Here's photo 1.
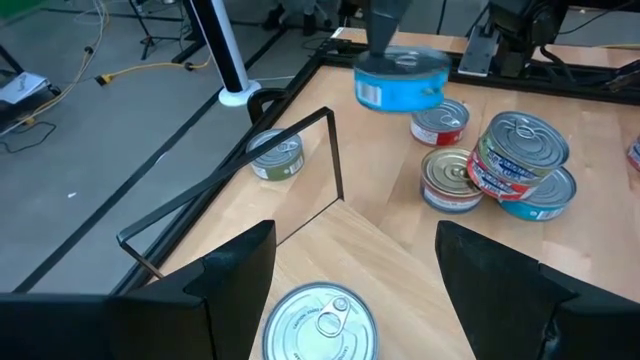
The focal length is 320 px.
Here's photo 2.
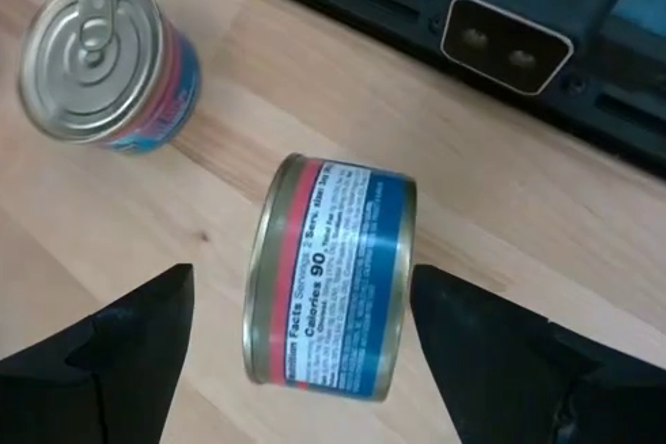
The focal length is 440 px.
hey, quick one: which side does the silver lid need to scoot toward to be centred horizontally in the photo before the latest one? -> left
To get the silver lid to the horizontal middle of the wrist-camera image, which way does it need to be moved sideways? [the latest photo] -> right
